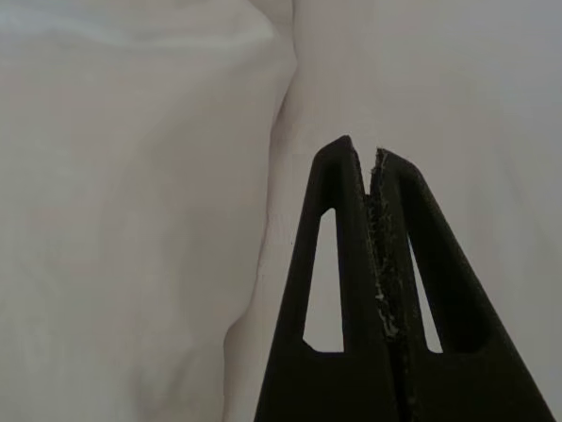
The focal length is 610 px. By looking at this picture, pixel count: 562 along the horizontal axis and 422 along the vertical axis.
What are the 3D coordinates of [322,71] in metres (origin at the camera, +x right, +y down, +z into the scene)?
(0.020, -0.068, 0.291)

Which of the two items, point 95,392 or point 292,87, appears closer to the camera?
point 95,392

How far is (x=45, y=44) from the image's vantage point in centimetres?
27.1

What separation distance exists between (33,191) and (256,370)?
122 millimetres

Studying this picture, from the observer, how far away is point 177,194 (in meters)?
0.250

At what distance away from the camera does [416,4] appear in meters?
0.283

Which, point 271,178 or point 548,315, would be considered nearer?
point 548,315

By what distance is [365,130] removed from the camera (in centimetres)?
27.3

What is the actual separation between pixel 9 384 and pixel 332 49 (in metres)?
0.201

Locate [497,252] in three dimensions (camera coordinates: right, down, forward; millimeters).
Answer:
(87, 17, 236)

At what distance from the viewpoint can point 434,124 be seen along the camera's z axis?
0.261 m

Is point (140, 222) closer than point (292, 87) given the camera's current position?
Yes

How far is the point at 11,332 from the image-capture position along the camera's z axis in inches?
9.47

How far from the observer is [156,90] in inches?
10.14

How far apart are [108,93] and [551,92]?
18.4cm

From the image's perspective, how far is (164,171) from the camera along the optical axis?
0.249 metres

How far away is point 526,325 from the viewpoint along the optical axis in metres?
0.227

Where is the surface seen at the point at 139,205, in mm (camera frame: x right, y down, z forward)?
(-56, -2, 246)

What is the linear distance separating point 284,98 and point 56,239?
12.0 centimetres

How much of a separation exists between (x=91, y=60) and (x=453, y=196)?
165mm

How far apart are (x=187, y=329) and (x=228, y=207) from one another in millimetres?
53
